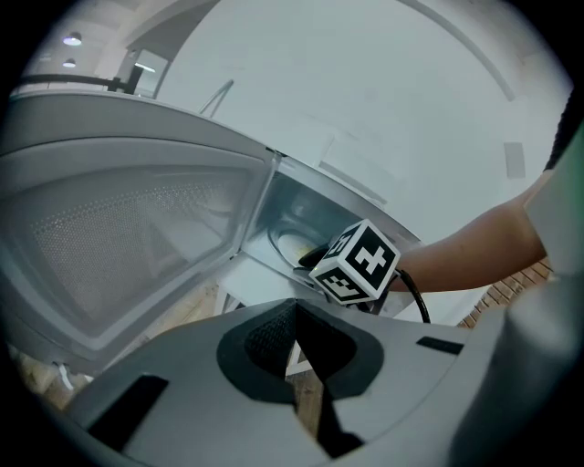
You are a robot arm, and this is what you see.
Input: Check whether the distance from the camera to the spot at x=238, y=231 is below 10 centimetres. (Y/N)
Output: N
Input: Distance to the spot at x=219, y=268 exceeds distance to the spot at x=234, y=156 by how much (cm)?
Output: 11.5 centimetres
Input: Is the camera closer to the spot at x=380, y=160 than to the spot at x=189, y=257? (Y/N)
Output: N
Input: The spot at x=189, y=257 is how far from the spot at x=217, y=268 (cm)?
Output: 8.5 centimetres
Input: Is distance camera to the spot at x=275, y=119 smaller than 20 centimetres? (Y/N)
Output: N
Input: I'm checking: the spot at x=217, y=268 further than 20 centimetres from the camera? (Y/N)
Output: Y
Input: Report the point-to-point distance between the spot at x=238, y=231 and the spot at x=219, y=268. Use cm.
Output: 8.5 centimetres
